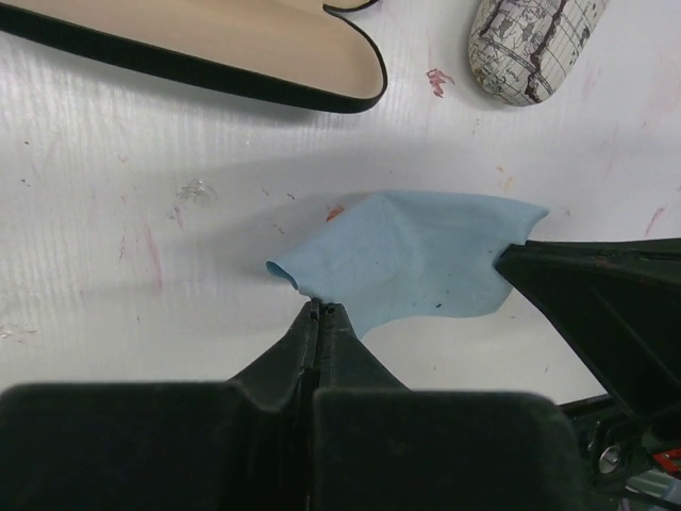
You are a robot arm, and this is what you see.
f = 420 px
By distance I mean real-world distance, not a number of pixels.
Input: The spot at (413, 118) and the spot at (152, 341): distance?
Output: I get 0.179 m.
Input: The spot at (32, 258) and the spot at (411, 185): distance?
Output: I get 0.187 m.
Input: The spot at (389, 73) and the spot at (125, 146): distance?
Output: I get 0.133 m.
Input: What's the z-distance of the spot at (32, 258) from the camera?
Output: That's 0.177 m.
